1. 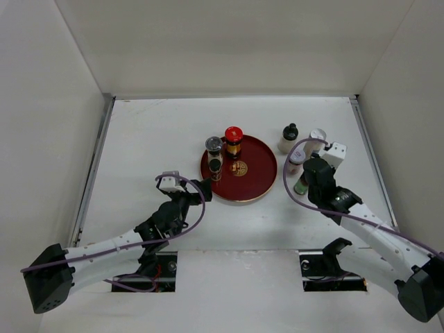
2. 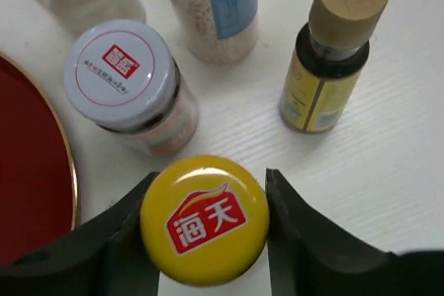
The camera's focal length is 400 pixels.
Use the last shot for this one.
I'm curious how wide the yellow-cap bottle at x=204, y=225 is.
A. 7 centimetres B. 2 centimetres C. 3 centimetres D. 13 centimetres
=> C. 3 centimetres
